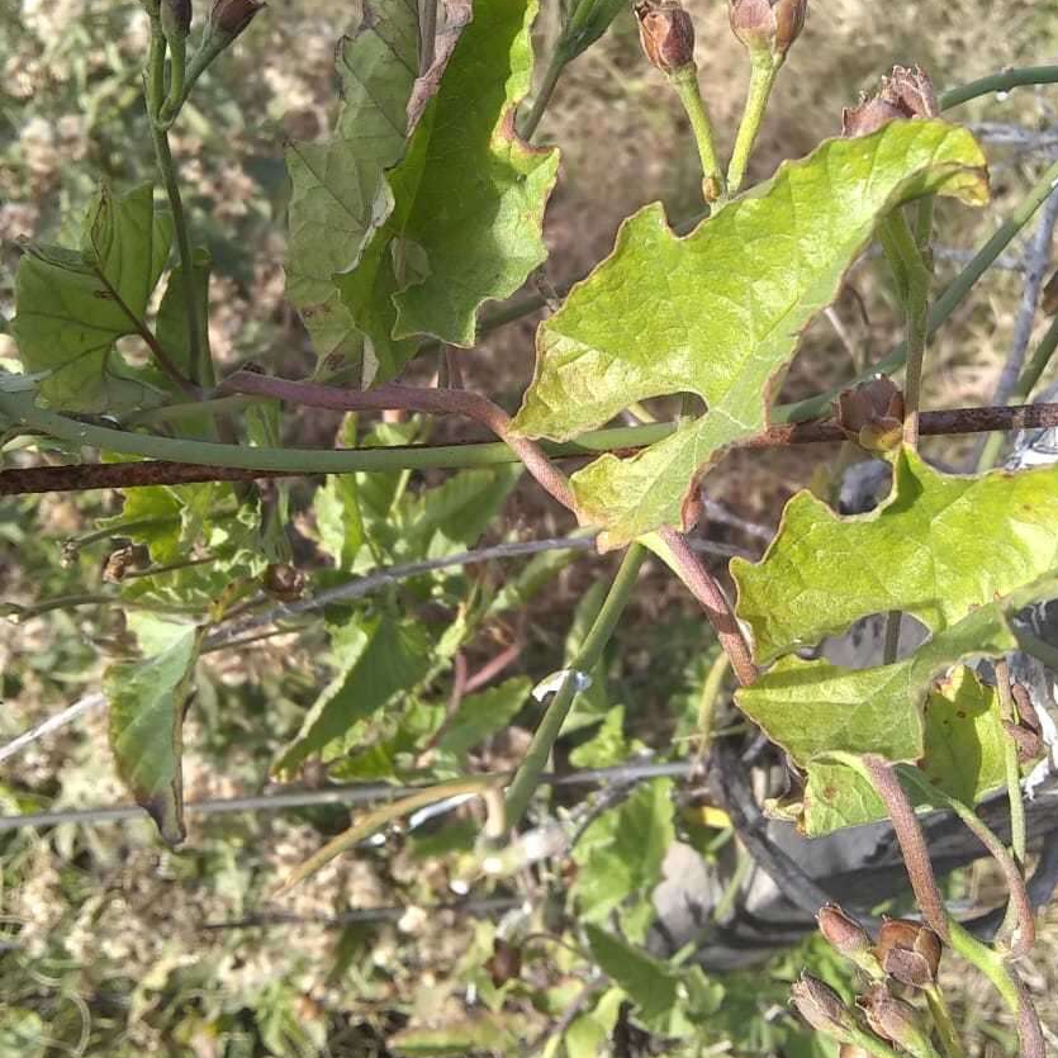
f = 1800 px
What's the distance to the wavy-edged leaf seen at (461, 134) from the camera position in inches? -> About 9.4 in.
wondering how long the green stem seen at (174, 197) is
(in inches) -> About 1.9 in.
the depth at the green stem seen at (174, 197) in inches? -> About 9.4 in.
